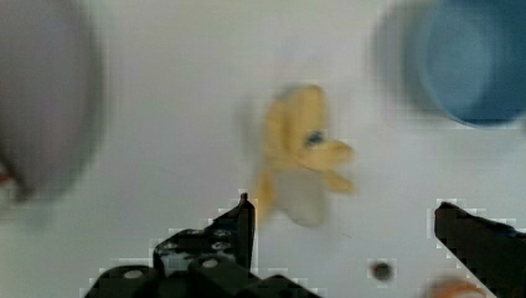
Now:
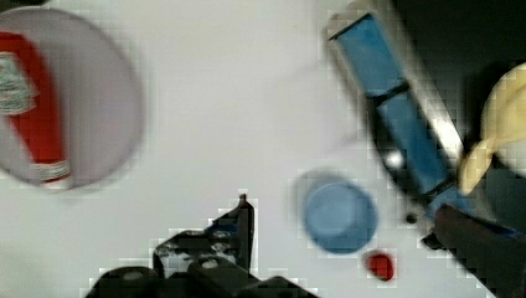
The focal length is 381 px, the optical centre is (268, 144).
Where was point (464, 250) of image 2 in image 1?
on the gripper
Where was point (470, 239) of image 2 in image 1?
on the gripper
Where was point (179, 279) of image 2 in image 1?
on the gripper
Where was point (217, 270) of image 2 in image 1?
on the gripper
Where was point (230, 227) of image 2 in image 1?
on the gripper
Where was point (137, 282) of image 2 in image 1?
on the gripper
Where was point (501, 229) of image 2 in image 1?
on the gripper
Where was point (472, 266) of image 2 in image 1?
on the gripper
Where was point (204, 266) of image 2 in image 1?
on the gripper
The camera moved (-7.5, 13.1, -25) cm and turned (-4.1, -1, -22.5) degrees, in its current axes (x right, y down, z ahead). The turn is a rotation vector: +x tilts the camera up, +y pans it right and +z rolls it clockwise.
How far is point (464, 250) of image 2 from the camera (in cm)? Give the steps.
Match in image 1: it moves with the camera, so can't triangulate
Estimated depth ≈ 14.7 cm
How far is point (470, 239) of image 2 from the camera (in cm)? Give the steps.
Match in image 1: it moves with the camera, so can't triangulate
Estimated depth ≈ 14.2 cm
